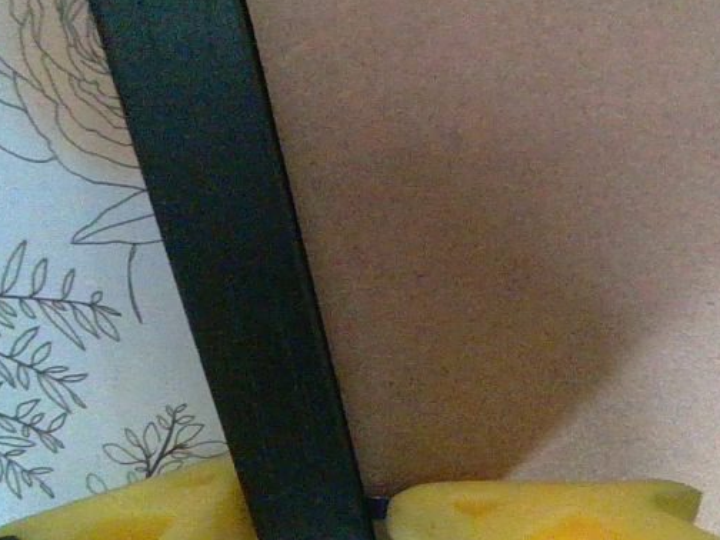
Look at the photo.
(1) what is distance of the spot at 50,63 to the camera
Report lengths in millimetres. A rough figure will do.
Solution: 75 millimetres
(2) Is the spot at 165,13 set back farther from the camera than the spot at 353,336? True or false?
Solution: False
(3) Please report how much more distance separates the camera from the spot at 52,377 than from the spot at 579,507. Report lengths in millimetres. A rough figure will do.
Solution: 20 millimetres
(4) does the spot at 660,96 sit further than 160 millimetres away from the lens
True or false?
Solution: False
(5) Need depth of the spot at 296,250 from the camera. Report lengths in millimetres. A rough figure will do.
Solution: 71 millimetres
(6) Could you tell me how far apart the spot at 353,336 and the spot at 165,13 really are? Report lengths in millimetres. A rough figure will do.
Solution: 49 millimetres
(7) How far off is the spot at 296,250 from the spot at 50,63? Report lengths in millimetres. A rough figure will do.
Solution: 41 millimetres
